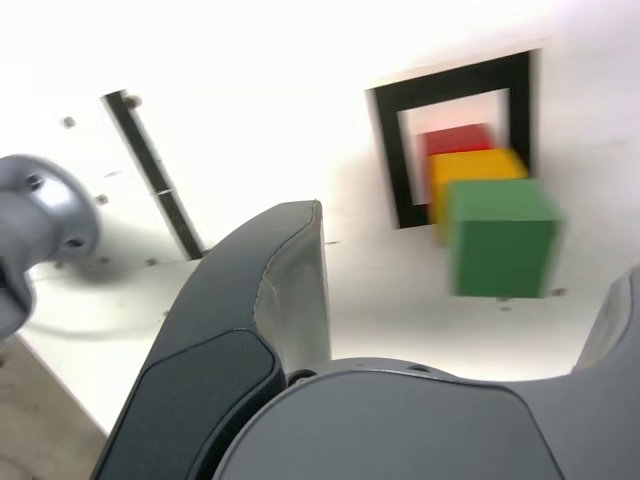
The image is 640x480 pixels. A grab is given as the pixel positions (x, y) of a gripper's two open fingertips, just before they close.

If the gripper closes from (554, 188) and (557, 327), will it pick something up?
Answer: No

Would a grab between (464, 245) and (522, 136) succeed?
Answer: No

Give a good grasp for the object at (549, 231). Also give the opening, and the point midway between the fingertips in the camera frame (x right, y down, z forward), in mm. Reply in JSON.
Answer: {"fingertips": [[411, 235], [572, 213]], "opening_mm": 69, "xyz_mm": [78, -7, 178]}

